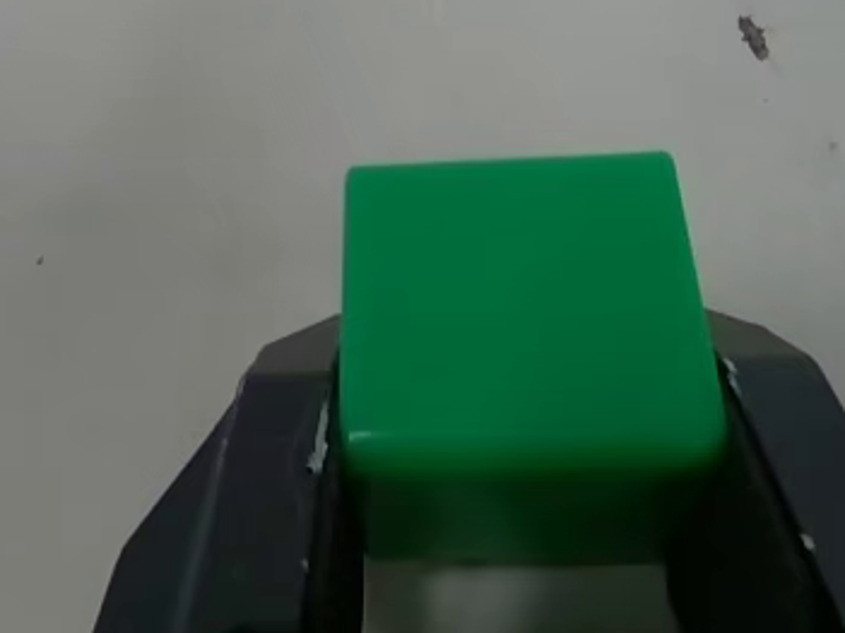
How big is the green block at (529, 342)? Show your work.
Real size ≈ 3.7 cm
Edges: (521, 160), (539, 564)
Size in the image = √((539 - 521)² + (564 - 160)²) = 404 px
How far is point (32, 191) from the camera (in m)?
0.131
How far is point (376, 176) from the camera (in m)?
0.080
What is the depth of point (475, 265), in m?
0.075
